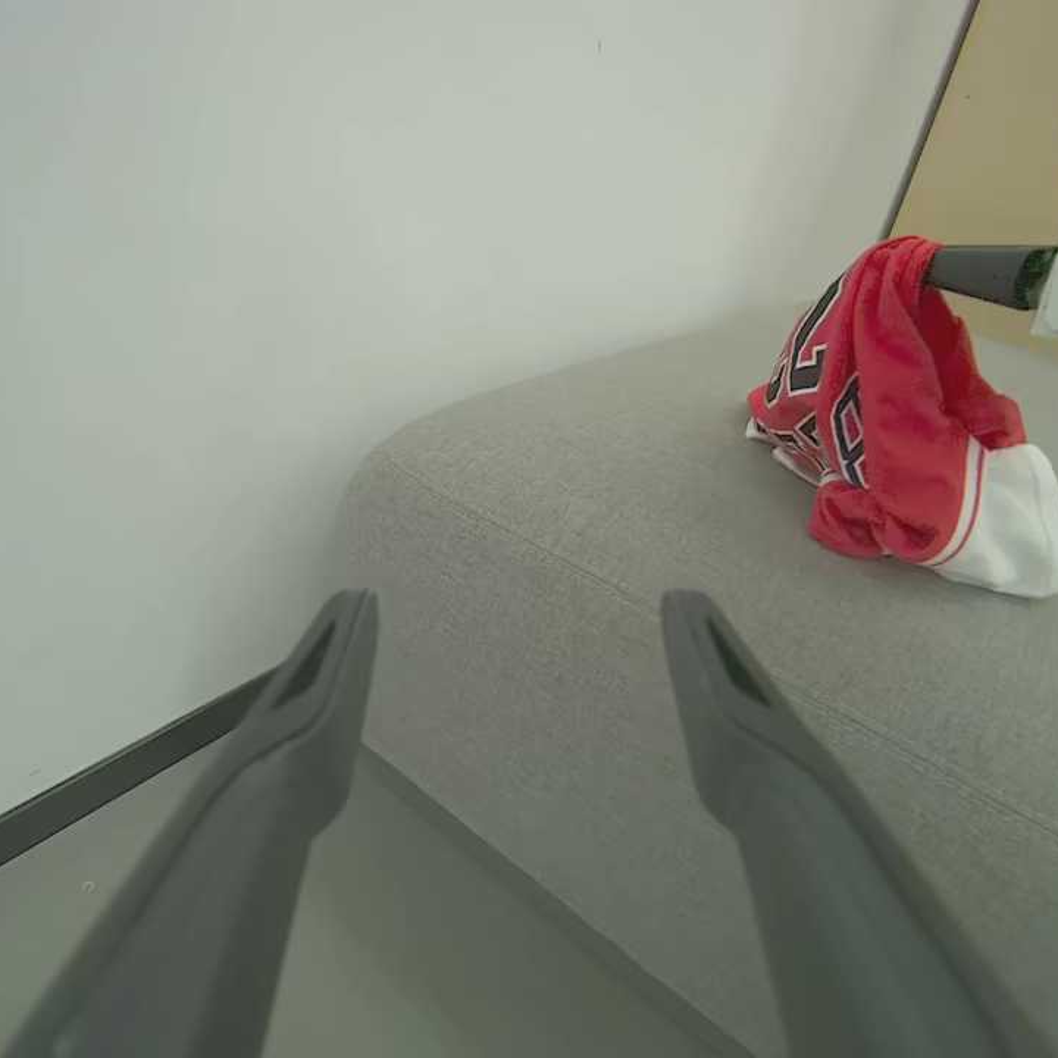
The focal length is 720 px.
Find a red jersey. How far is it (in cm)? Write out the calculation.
Pixel: (888, 413)
Edge pixels: (820, 298), (968, 584)
Apparent size = √((968 - 820)² + (584 - 298)²) = 322 px
True size ≈ 16.5 cm
Depth = focal length · true size / apparent size = 720 · 16.5 / 322 = 36.9 cm
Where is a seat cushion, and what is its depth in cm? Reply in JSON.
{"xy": [614, 494], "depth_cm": 43.0}
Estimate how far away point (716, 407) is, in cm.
54.2
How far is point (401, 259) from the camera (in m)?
0.565
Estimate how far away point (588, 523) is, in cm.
41.3
